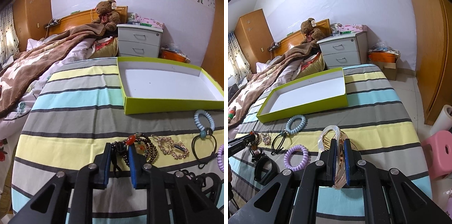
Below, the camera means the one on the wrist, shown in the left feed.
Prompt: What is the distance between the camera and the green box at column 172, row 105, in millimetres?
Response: approximately 144 mm

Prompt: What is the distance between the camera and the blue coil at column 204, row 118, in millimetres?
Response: approximately 148 mm

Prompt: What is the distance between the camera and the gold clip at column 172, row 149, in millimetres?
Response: approximately 122 mm

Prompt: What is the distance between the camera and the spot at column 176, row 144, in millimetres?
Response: approximately 123 mm

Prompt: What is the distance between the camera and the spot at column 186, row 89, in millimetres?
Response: approximately 200 mm

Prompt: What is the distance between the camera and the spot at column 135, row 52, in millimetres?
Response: approximately 872 mm

